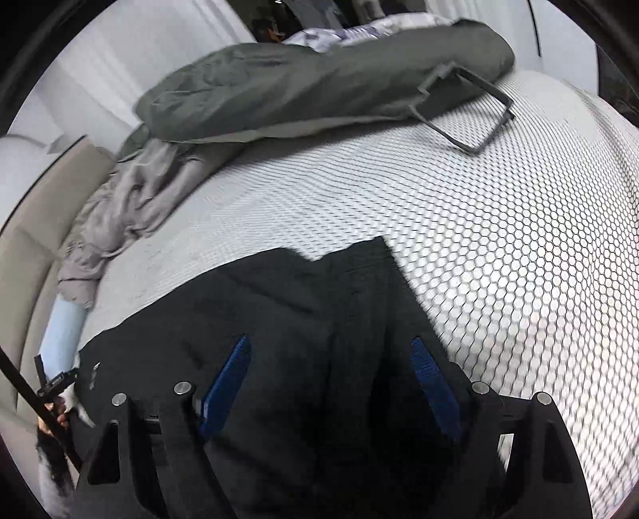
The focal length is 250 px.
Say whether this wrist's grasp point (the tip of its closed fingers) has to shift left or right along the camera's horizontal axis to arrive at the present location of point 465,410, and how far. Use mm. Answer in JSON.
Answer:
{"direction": "right", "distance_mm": 42}

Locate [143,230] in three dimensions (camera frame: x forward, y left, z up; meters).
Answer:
(0.564, 0.540, 0.128)

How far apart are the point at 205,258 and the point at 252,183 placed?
0.522 ft

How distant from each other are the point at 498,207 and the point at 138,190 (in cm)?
78.9

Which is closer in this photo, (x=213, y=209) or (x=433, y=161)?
(x=433, y=161)

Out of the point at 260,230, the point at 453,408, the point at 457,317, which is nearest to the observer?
the point at 453,408

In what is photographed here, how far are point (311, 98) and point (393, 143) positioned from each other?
13.8 cm

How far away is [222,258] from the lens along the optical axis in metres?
0.325

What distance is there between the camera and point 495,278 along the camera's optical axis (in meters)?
0.161

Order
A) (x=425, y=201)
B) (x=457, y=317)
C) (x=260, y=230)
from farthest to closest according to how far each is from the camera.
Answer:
(x=260, y=230) → (x=425, y=201) → (x=457, y=317)

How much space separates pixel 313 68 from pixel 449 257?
12.91 inches

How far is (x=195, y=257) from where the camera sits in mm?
363

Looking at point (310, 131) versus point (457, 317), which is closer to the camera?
point (457, 317)

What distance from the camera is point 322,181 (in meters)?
0.319

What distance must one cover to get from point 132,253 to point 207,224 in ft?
1.247

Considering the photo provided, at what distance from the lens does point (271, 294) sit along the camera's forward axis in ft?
0.772

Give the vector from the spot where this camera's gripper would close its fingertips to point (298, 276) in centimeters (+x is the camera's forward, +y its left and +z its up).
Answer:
(10.8, 3.0, 3.4)

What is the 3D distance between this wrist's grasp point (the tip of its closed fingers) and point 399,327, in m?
0.067

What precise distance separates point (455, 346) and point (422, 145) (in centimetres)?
25.8

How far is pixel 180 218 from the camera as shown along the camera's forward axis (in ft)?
1.588

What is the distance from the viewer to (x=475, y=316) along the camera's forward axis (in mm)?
156

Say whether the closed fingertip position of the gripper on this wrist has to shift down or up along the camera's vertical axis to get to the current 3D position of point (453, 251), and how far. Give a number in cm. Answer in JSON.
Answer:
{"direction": "up", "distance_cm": 5.5}

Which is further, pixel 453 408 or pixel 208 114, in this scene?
pixel 208 114

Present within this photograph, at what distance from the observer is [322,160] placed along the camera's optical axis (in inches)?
13.84

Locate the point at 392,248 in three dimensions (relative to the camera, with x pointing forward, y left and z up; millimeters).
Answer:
(217, -59, 23)

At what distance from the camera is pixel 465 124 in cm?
26.3

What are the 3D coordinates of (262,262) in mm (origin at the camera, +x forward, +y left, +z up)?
(267, 73, 12)
